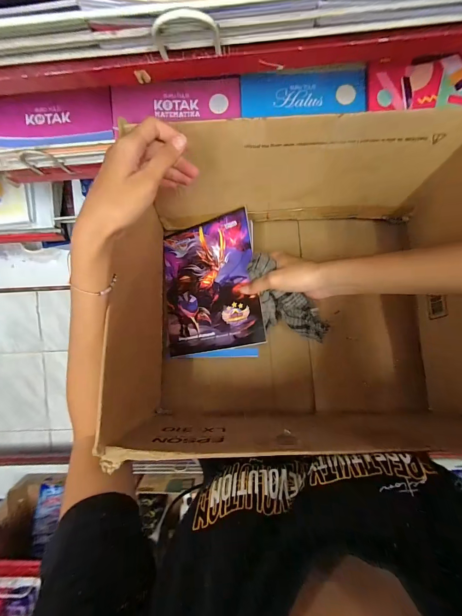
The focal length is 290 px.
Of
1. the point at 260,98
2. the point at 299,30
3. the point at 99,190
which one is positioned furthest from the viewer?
the point at 260,98

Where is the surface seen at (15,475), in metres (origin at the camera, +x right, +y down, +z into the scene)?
(-0.829, 0.644, 1.111)

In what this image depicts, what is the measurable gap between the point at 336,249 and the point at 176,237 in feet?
0.926

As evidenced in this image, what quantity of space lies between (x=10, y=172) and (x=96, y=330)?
327 mm

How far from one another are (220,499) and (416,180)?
47.2cm

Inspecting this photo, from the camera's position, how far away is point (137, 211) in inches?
10.33

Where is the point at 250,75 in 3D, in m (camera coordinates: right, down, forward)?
(0.024, -0.286, 0.355)

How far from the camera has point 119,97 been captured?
1.183ft

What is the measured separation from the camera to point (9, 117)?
36.3cm

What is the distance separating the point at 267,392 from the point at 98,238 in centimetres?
33.7

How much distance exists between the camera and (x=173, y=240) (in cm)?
50.0

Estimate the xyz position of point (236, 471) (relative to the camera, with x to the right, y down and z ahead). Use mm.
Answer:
(6, 152, 268)

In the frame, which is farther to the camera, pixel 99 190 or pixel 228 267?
pixel 228 267

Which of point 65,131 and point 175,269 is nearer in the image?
point 65,131

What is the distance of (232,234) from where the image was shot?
1.478ft

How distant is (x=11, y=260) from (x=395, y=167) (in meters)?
0.969

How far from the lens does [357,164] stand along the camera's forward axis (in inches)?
15.43

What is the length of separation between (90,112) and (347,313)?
46.6 centimetres

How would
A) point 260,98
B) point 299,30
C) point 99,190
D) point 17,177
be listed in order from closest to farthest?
1. point 299,30
2. point 99,190
3. point 260,98
4. point 17,177

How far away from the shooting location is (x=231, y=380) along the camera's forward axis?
0.477m

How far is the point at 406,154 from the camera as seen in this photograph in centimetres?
37.5

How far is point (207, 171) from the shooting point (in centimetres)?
40.4

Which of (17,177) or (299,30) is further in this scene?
(17,177)
